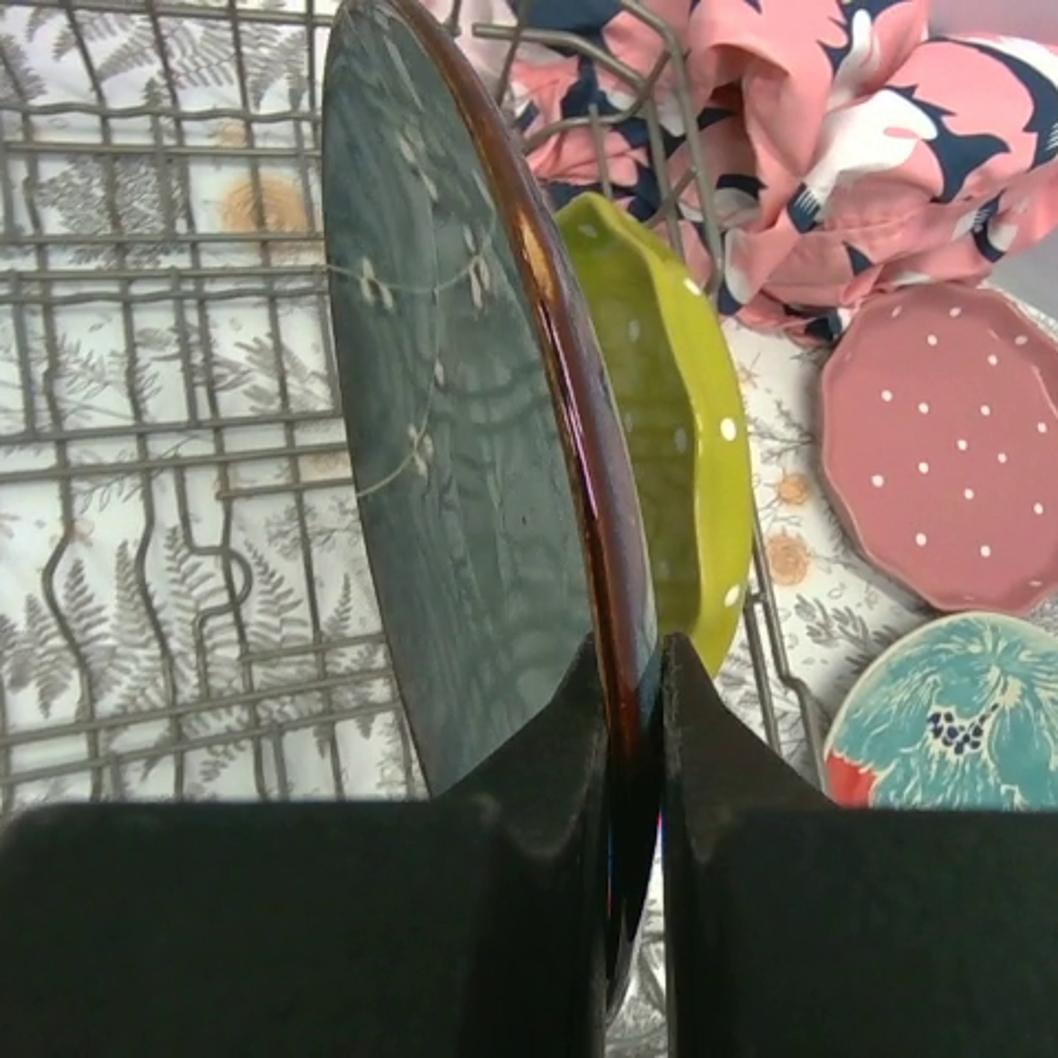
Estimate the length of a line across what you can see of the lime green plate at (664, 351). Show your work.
Actual size ≈ 13.7 cm
Edge pixels: (625, 214), (732, 637)
Apparent size = sqrt((732 - 625)^2 + (637 - 214)^2) = 436 px
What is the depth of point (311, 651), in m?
0.36
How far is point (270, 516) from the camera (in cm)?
37.2
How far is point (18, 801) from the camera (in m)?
0.32
